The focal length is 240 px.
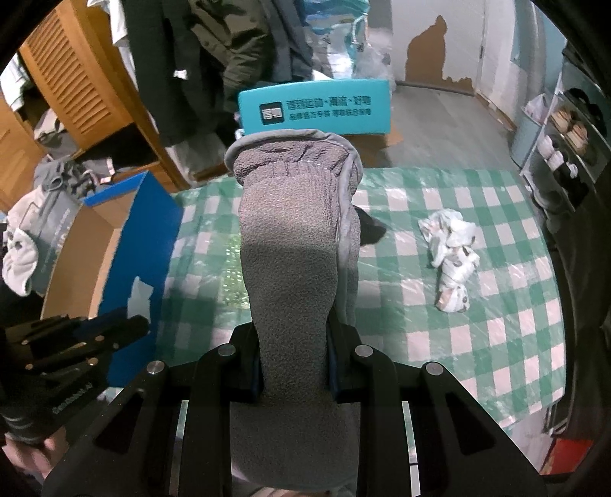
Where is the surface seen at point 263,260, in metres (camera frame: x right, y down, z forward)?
(-0.014, 0.006, 0.101)

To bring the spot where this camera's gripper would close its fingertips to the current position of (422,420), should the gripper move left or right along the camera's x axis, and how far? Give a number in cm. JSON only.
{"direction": "right", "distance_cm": 3.9}

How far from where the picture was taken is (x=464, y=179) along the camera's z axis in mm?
303

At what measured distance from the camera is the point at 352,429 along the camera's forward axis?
7.9 centimetres

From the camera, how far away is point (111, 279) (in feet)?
0.698

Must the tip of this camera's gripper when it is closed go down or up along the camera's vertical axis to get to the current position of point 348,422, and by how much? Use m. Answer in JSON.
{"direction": "down", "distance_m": 0.039}

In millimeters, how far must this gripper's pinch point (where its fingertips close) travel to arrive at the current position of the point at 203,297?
208

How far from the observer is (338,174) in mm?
131

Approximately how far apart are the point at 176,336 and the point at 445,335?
341 millimetres

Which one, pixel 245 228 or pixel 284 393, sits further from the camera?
pixel 245 228

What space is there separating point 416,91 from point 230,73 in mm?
1355

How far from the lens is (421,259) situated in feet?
0.935

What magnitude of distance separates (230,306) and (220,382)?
237mm

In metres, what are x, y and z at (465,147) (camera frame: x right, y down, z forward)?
(0.823, -0.486, 0.850)

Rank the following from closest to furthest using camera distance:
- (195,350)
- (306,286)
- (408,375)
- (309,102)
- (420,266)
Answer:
(408,375) → (306,286) → (195,350) → (420,266) → (309,102)

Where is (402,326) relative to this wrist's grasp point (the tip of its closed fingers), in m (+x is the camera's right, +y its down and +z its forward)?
(0.127, 0.057, 0.121)

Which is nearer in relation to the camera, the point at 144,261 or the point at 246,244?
the point at 246,244

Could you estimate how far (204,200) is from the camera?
0.372 meters

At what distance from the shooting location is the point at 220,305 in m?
0.289

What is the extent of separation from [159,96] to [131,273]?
0.504m

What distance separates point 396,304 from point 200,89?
636 millimetres

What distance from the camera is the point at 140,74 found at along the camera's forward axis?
15.76 inches

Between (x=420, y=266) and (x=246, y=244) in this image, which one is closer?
(x=246, y=244)

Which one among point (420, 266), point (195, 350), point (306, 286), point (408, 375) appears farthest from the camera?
point (420, 266)

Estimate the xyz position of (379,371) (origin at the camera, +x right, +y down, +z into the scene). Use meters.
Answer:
(0.027, 0.040, 0.066)

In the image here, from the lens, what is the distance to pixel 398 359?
23.0 cm

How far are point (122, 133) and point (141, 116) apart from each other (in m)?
0.423
